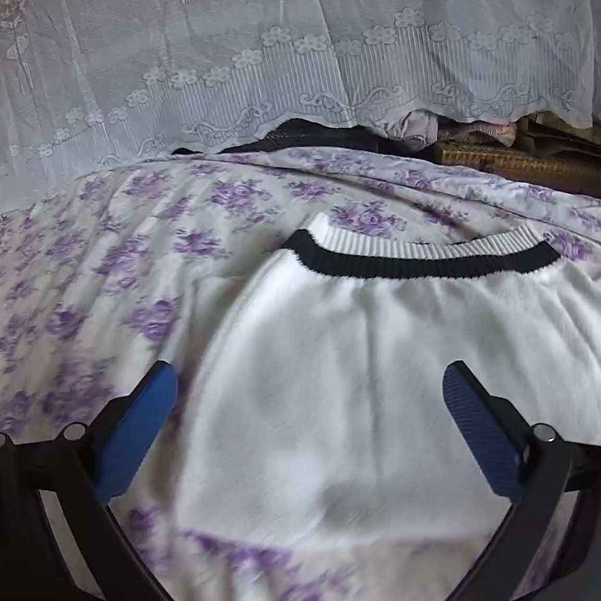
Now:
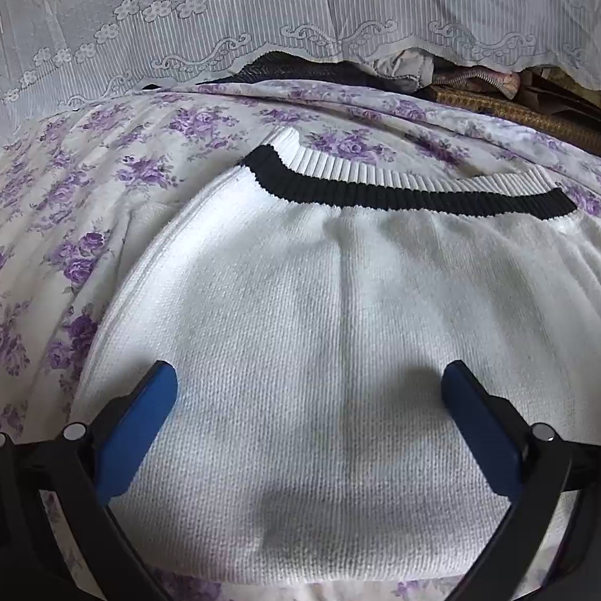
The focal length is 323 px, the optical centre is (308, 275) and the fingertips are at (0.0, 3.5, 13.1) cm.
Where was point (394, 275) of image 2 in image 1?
[405, 332]
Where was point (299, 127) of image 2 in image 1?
[325, 201]
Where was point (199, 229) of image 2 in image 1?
[260, 303]
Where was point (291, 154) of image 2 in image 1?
[323, 235]
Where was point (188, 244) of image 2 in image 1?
[253, 315]
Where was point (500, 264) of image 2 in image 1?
[485, 318]
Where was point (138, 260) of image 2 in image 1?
[216, 330]
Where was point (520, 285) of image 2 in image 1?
[499, 333]
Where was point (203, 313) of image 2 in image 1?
[271, 367]
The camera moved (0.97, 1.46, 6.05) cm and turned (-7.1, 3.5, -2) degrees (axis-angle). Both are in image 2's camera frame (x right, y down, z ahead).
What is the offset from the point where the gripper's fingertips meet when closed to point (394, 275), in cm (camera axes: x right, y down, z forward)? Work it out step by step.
Match in image 1: (405, 332)
Lens distortion: too large to triangulate
Depth ≈ 15.6 cm
Right of the camera = (x - centre x) · depth / focal length = (394 - 308) · 15.6 / 323 = 4.2 cm
Down from the camera = (y - centre y) · depth / focal length = (275 - 275) · 15.6 / 323 = 0.0 cm
Offset = (right, down, depth) - fingertips = (4.2, 0.0, 15.6) - (0.0, 3.5, 13.1) = (4.2, -3.5, 2.5) cm
Between the fingers? no
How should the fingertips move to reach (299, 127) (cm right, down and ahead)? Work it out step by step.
Match in image 1: (325, 201)
Lens distortion: too large to triangulate
Depth ≈ 29.1 cm
Right of the camera ≈ -0.9 cm
Down from the camera ≈ -14.4 cm
Offset = (right, down, depth) - fingertips = (-0.9, -14.4, 29.1) - (0.0, 3.5, 13.1) = (-0.9, -17.9, 16.0) cm
Between the fingers? no
